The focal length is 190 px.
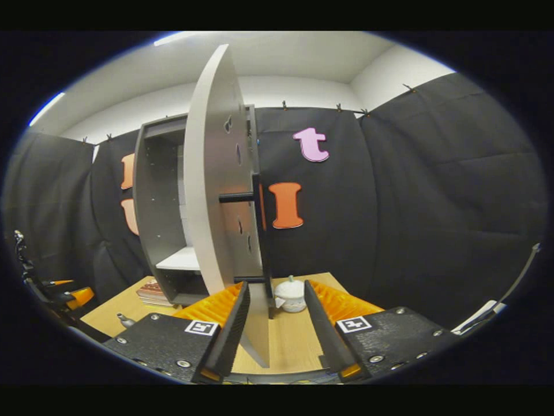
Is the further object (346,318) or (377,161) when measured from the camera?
(377,161)

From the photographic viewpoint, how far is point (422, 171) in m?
0.774

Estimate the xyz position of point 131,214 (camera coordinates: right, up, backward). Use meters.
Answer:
(-0.799, -0.032, -0.779)

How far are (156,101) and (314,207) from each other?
1.545 meters

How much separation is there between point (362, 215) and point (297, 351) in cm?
99.5

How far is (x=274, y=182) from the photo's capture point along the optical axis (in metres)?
1.111

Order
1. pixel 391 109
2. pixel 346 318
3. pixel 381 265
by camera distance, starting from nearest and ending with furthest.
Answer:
pixel 346 318 < pixel 391 109 < pixel 381 265

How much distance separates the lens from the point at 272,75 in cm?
122.3

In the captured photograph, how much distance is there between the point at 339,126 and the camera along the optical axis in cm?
110.0

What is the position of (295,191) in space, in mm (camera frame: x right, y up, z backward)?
(112, 115, -1120)

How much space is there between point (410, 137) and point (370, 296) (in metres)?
1.359

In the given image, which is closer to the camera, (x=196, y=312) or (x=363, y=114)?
(x=196, y=312)

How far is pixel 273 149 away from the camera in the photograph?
1.089m

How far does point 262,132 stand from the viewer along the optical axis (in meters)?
1.079

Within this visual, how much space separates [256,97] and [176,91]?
26.96 inches

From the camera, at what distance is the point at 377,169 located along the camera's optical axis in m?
1.088

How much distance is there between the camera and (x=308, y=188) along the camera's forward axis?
3.670ft

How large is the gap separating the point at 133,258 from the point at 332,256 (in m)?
1.295

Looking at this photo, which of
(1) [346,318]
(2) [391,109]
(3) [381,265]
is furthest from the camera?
(3) [381,265]

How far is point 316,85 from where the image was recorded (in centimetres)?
133.0

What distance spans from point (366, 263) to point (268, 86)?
69.50 inches

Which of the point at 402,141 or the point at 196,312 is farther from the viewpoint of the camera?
the point at 402,141

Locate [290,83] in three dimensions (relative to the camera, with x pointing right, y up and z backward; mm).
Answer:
(130, 1242, -1260)
